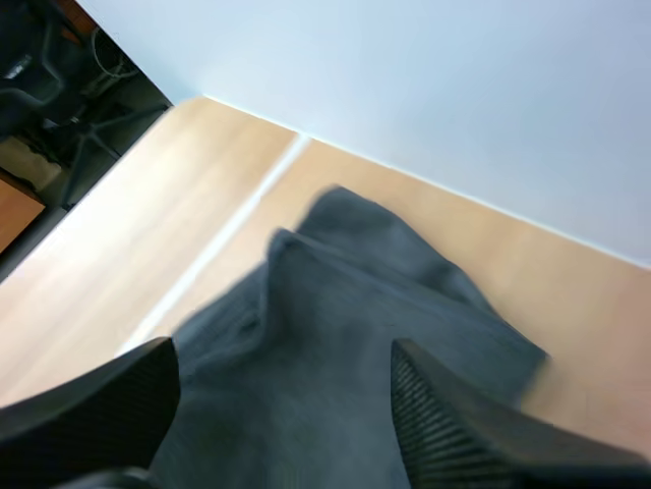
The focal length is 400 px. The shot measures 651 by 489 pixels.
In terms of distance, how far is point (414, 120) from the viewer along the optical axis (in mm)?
235

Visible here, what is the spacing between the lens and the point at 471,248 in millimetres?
253

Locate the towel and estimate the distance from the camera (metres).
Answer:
(335, 306), 0.266 metres

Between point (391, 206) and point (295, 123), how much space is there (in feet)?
0.424

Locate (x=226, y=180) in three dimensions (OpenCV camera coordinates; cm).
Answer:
(-9.9, -6.4, 37.5)

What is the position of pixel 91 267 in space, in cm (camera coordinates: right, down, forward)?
(-23.4, 1.9, 38.3)

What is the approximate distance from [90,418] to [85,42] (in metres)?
2.112

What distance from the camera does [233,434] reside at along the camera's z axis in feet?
0.805

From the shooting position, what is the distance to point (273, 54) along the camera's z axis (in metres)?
0.280

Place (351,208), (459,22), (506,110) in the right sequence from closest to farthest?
(459,22) < (506,110) < (351,208)

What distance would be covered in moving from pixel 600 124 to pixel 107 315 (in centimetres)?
37.1

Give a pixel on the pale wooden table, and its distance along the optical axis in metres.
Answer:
[152, 235], 0.374 metres

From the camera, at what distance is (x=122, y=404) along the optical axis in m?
0.088

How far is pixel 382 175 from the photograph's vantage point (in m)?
0.306

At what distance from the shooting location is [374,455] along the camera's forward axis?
0.697 ft

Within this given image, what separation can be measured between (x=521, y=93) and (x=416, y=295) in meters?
0.129

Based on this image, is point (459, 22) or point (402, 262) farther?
point (402, 262)

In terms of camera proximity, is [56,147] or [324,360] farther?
[56,147]

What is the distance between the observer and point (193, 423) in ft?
0.844
